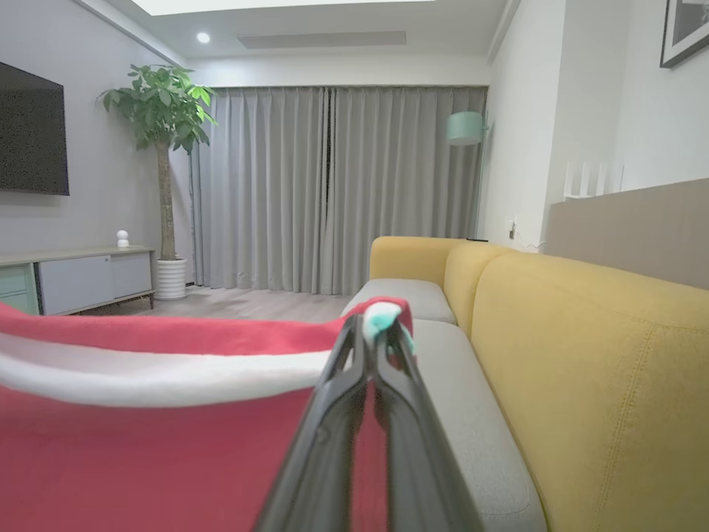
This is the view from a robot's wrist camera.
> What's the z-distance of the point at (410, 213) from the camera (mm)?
Around 3561 mm.
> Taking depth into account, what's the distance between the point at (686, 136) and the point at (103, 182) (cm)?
Looks like 342.5 cm.
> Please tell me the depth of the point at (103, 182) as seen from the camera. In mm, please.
2831 mm.
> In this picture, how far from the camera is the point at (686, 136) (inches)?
I'd say 44.7 in.
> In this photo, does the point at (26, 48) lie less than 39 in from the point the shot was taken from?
nope
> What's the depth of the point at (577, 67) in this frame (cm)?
Approximately 155.6 cm.
